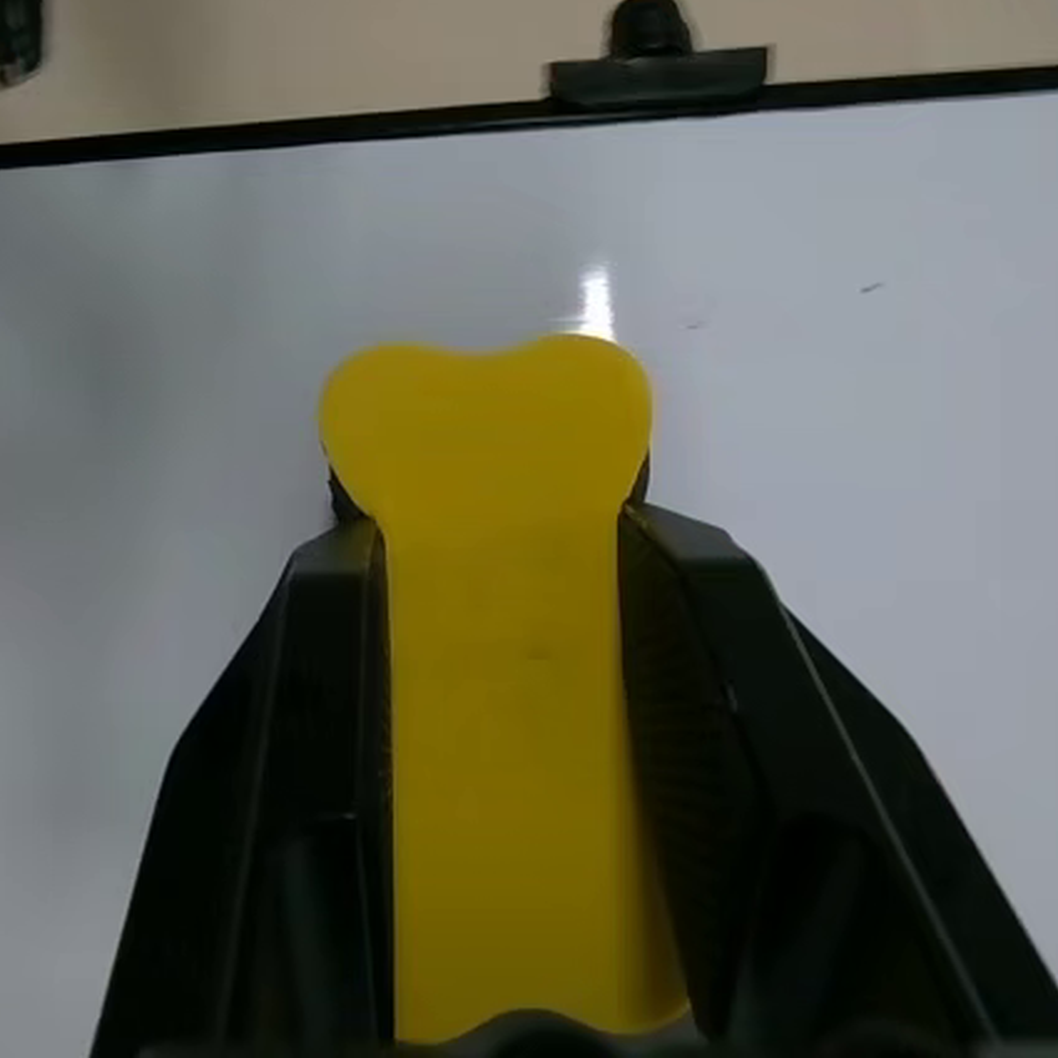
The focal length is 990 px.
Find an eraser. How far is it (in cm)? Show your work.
Location: (496, 611)
Edges: (483, 351), (519, 1007)
Span in pixels = √((519 - 483)² + (1007 - 351)²) = 657 px
Real span ≈ 6.3 cm
Depth = focal length · real span / span in pixels = 990 · 6.3 / 657 = 9.5 cm
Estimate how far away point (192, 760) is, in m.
0.066
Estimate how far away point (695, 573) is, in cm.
7.9
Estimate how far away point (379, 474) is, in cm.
10.0
